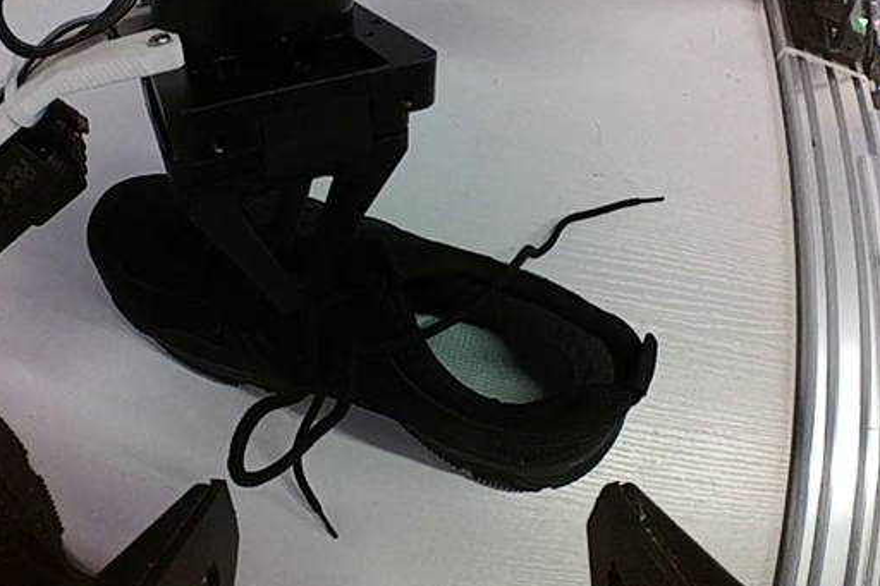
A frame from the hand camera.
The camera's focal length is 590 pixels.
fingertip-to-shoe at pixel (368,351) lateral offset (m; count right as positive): -0.02
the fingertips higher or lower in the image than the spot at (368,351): lower
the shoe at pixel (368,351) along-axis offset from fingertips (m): 0.11
